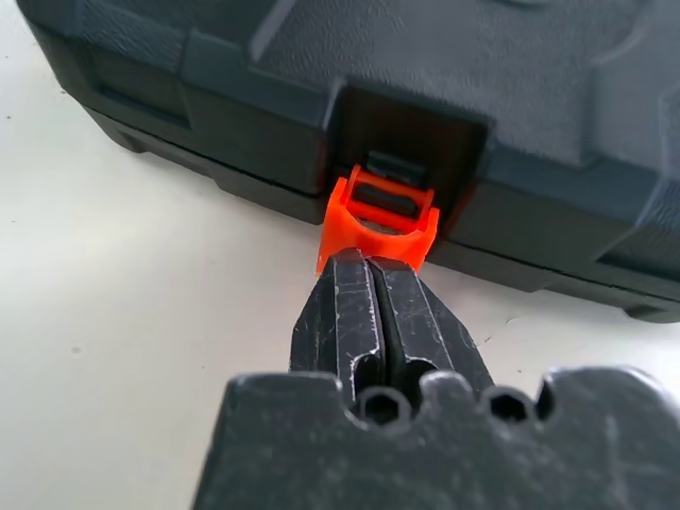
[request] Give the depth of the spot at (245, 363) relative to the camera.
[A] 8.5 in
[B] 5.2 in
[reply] B
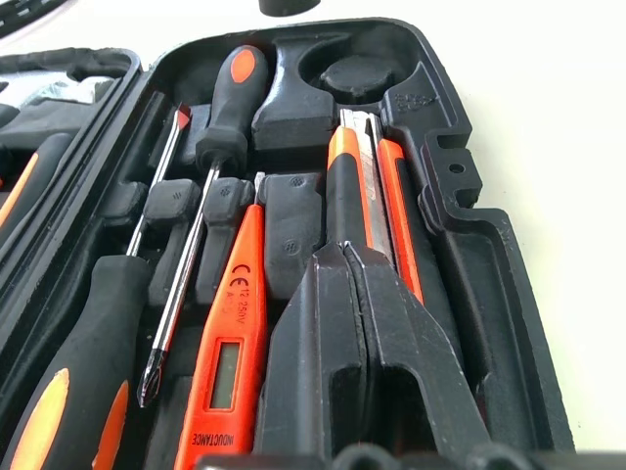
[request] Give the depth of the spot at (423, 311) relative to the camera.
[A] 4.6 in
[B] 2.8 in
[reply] B
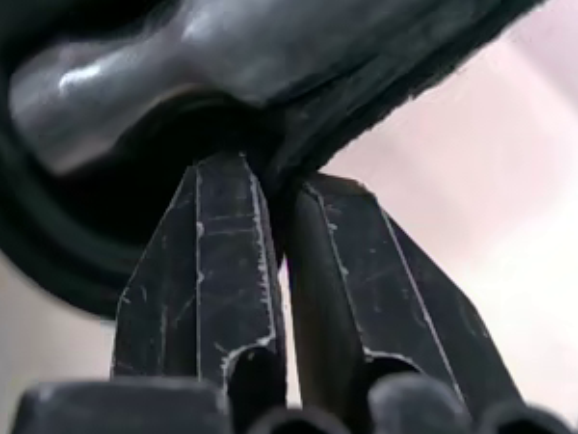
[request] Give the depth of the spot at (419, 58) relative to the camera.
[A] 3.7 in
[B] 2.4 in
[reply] A
